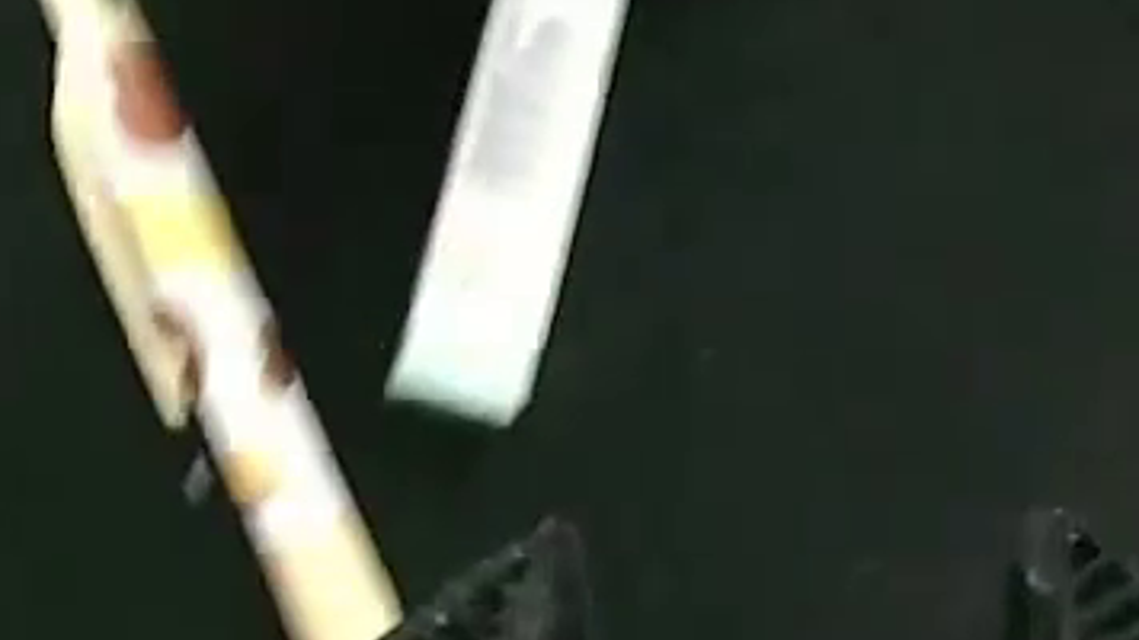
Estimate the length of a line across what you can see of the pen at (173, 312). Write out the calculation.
Real size ~ 1.7 cm
Endpoints: (127, 333), (253, 277)
Size in the image = sqrt((253 - 127)**2 + (333 - 277)**2) = 138 px
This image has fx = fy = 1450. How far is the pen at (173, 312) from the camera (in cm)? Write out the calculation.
Distance from the camera = focal length * real size / size in the image = 1450 * 1.7 / 138 = 17.9 cm
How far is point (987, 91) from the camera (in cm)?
23.7
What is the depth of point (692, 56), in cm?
22.2
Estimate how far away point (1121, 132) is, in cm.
24.3
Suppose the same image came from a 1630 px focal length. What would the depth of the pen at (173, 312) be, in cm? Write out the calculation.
Distance from the camera = focal length * real size / size in the image = 1630 * 1.7 / 138 = 20.1 cm
